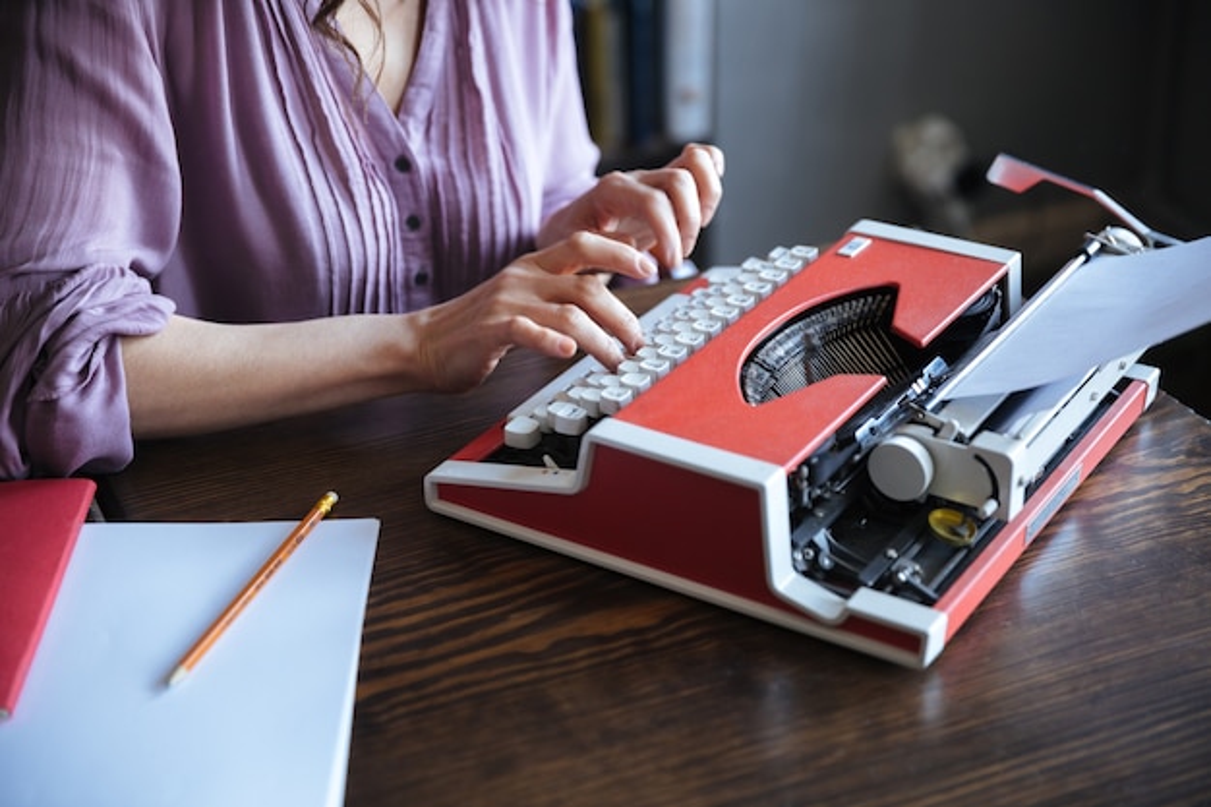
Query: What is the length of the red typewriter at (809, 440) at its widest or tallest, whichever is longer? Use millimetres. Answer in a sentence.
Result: The estimated length of the red typewriter at (809, 440) is 385 millimeters.
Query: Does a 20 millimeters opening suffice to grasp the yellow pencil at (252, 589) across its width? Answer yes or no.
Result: yes
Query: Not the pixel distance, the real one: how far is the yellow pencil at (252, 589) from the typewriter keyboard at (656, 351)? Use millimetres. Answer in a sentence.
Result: The distance separating the yellow pencil at (252, 589) and the typewriter keyboard at (656, 351) is roughly 259 millimeters.
